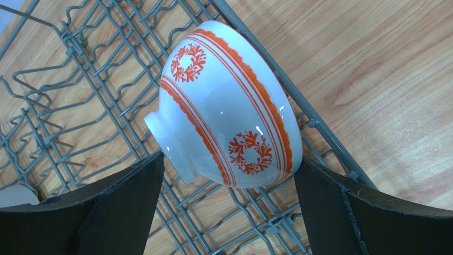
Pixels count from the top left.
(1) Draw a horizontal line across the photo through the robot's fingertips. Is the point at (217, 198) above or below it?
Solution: below
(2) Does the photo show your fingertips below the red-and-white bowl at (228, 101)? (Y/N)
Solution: Y
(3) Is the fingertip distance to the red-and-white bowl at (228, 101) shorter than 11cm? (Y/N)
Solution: Y
